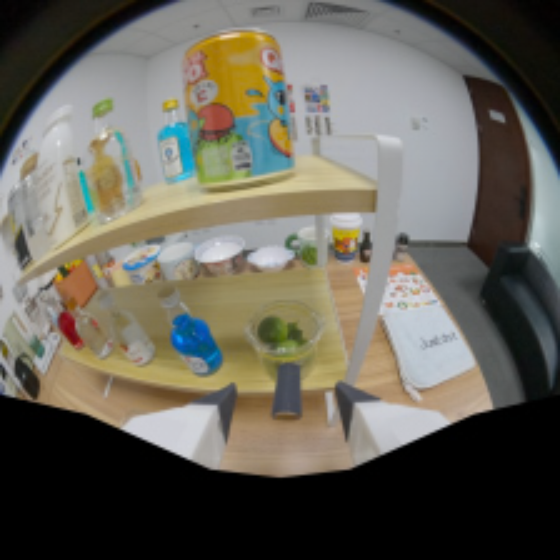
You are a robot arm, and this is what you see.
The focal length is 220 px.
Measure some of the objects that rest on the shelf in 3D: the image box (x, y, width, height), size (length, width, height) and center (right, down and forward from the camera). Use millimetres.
clear glass bottle: [158, 288, 64, 90]; [36, 25, 99]; [-78, 55, 181] mm

